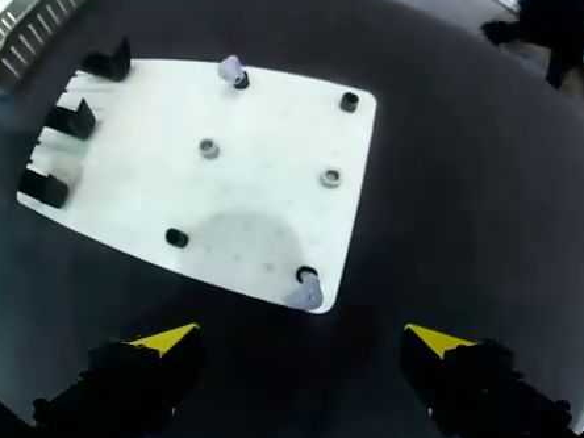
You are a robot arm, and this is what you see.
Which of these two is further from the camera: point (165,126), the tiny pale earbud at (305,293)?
point (165,126)
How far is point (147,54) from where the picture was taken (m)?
0.204
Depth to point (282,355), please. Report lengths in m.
0.152
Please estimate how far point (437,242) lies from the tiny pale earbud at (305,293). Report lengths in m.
0.099
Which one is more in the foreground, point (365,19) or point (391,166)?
point (391,166)
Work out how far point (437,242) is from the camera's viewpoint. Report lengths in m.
0.166
